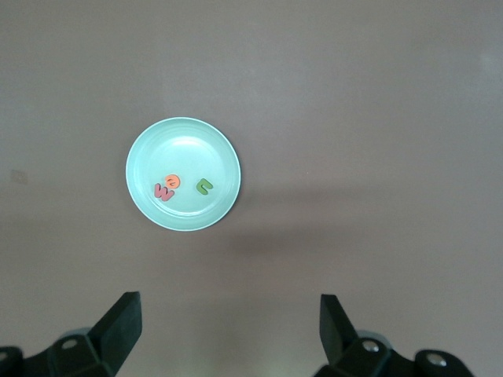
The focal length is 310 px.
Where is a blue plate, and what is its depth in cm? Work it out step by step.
Pixel: (182, 165)
Endpoints: (126, 173), (240, 173)
Span in pixels = 240 - 126 = 114 px
Actual span ~ 19.8 cm
Depth = focal length * actual span / span in pixels = 310 * 19.8 / 114 = 53.8 cm
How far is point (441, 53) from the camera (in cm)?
50.8
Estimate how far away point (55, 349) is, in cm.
10.2
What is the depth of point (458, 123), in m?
0.53
